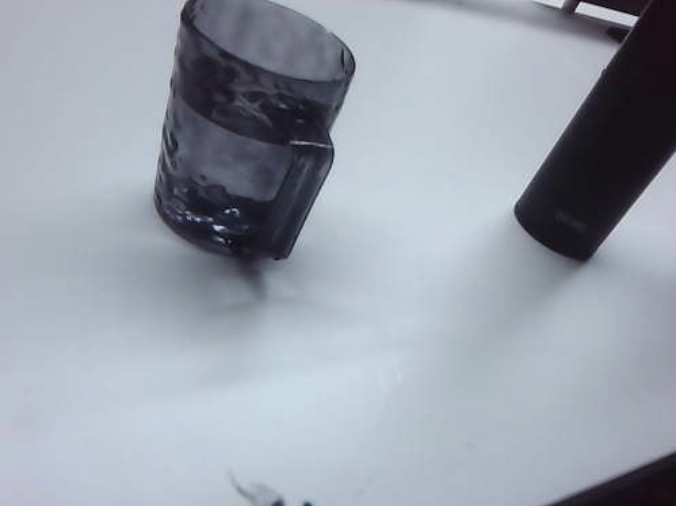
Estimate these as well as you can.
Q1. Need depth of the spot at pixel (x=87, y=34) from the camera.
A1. Close to 0.419 meters.

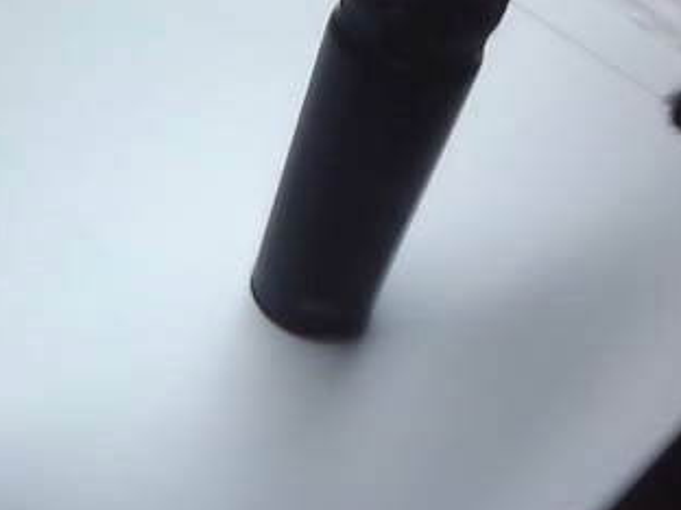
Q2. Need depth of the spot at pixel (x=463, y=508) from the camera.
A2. Close to 0.461 meters.

